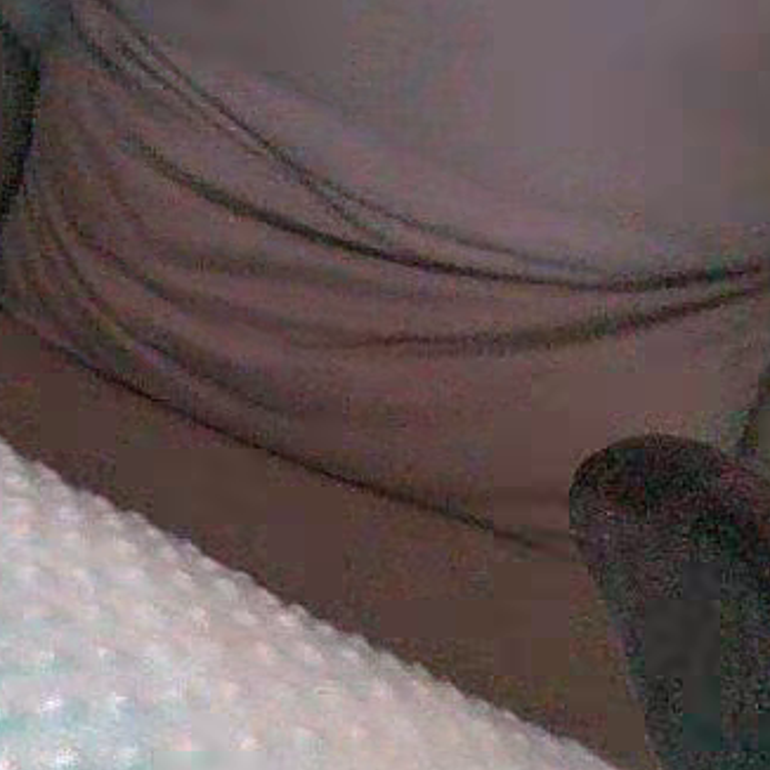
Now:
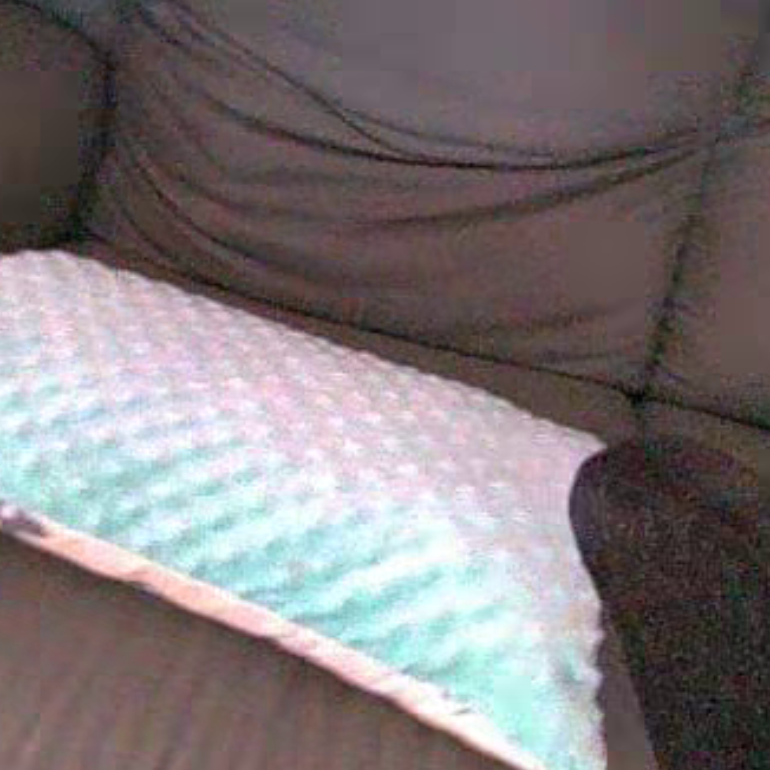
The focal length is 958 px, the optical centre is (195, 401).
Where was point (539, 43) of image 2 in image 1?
[599, 121]
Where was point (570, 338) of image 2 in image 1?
hidden
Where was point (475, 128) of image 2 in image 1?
[498, 227]
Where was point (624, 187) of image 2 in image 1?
[692, 320]
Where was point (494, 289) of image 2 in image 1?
[503, 440]
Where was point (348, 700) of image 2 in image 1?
out of view
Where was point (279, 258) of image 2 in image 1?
[222, 370]
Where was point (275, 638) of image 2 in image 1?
out of view
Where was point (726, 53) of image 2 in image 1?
out of view
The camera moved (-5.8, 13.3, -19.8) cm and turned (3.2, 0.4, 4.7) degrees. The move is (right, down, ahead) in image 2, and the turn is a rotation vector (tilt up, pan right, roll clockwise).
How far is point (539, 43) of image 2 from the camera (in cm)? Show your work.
In image 1: (599, 121)
Lens distortion: small
With the camera's turn undone = (599, 121) rotated by (-3.2, -0.4, -4.7) degrees = (563, 148)
Parallax in y = 148 - 43 = 105 px
Pixels from centre = 148 - 401 = -253 px
Depth = (focal length * move down - pixels from centre * move ahead) / parallax = (958 * 13.3 - (-253) * (-19.8)) / 105 = (12741.4 - 5009.4) / 105 = 7732 / 105 = 73.6 cm
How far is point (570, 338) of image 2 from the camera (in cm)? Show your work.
In image 1: hidden, so can't triangulate
Depth by eye ~ 78.6 cm
